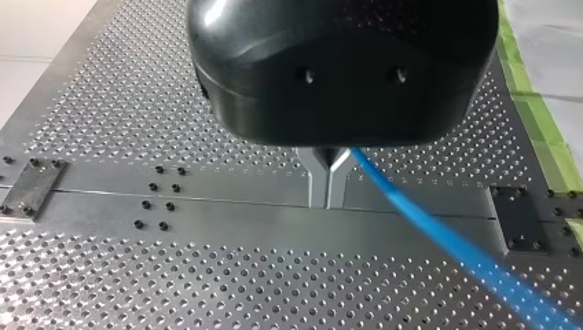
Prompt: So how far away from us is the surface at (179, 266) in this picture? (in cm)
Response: 48.4 centimeters.

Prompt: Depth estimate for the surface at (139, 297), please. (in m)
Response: 0.458 meters.

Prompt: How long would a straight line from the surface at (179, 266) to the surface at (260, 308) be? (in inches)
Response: 4.3 inches.

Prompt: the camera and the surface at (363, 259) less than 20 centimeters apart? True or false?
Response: False.

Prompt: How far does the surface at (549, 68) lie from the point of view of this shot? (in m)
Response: 0.751 meters.

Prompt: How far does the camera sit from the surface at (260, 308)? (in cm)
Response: 45.7 centimeters.

